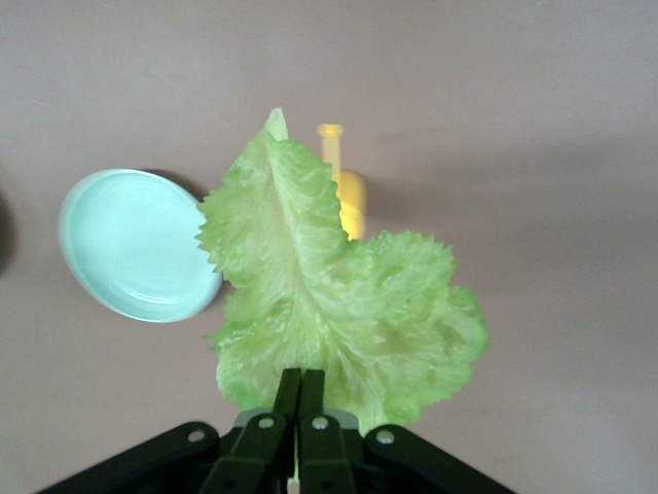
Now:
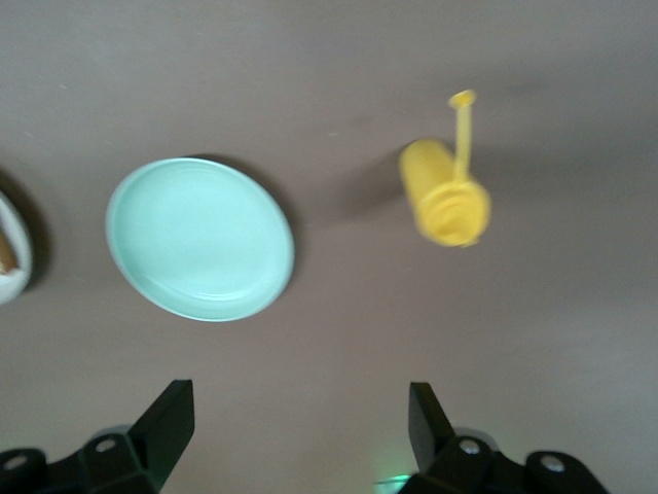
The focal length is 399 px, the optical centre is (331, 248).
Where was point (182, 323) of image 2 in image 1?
[125, 323]
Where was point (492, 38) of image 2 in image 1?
[396, 88]
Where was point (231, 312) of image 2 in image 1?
[167, 315]
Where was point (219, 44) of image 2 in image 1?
[169, 78]
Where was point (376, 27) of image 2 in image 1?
[298, 72]
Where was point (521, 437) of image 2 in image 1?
hidden
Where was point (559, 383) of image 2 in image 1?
[479, 416]
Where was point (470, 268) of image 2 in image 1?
hidden
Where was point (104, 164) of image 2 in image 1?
[67, 171]
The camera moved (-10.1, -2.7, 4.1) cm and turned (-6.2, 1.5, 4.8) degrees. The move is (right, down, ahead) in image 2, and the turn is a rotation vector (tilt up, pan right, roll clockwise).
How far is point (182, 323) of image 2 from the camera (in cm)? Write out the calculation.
In image 1: (125, 323)
Lens distortion: small
Without the rotation = (125, 323) rotated by (6.2, -1.5, -4.8) degrees = (120, 297)
Disparity in x = 120 - 182 = -62 px
Pixels from centre = 120 - 331 = -211 px
Depth = (focal length · move right - pixels from centre · move ahead) / disparity = (399 · (-10.1) - (-211) · 4.1) / (-62) = (-4029.9 - (-865.1)) / (-62) = -3164.8 / (-62) = 51.0 cm
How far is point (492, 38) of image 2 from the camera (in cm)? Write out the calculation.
In image 1: (396, 88)
Lens distortion: small
Without the rotation = (396, 88) rotated by (6.2, -1.5, -4.8) degrees = (372, 31)
Disparity in x = 372 - 492 = -120 px
Pixels from centre = 372 - 331 = 41 px
Depth = (focal length · move right - pixels from centre · move ahead) / disparity = (399 · (-10.1) - 41 · 4.1) / (-120) = (-4029.9 - 168.1) / (-120) = -4198 / (-120) = 35.0 cm
